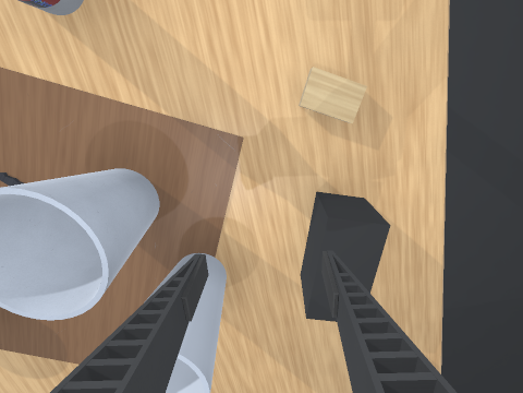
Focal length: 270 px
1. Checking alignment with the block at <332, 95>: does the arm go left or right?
right
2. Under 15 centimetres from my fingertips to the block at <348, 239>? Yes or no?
Yes.
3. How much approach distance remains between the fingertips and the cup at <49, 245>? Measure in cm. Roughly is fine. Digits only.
3
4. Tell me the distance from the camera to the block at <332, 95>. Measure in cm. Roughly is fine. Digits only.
18
